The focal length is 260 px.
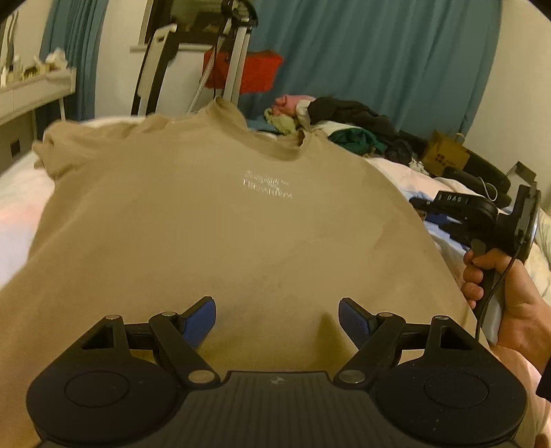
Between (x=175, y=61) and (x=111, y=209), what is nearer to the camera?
(x=111, y=209)

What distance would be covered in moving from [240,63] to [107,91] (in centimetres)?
101.7

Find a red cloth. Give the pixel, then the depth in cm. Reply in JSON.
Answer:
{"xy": [259, 71], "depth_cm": 92.3}

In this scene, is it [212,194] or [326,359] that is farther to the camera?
[212,194]

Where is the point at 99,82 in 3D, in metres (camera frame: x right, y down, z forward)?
(-1.120, -0.990, 1.077)

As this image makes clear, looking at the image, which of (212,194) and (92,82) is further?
(92,82)

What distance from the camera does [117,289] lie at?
14.4cm

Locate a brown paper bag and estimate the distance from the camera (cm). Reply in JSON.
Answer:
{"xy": [444, 153], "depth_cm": 131.3}

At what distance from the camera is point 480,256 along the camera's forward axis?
0.230 m

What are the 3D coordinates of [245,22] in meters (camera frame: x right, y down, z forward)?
(-0.120, -0.786, 0.670)

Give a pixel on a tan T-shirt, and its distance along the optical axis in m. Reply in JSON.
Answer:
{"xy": [224, 224], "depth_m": 0.217}

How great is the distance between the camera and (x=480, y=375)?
4.7 centimetres

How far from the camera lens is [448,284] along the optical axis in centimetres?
23.9

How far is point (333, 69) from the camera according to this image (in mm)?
1220

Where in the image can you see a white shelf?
[31,93]

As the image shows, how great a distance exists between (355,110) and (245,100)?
59.8 cm

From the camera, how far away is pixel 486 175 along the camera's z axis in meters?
1.205

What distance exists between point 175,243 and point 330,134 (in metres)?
1.044

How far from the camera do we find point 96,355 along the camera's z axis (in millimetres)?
58

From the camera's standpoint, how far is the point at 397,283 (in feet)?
0.711

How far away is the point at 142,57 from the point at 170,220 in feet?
5.082
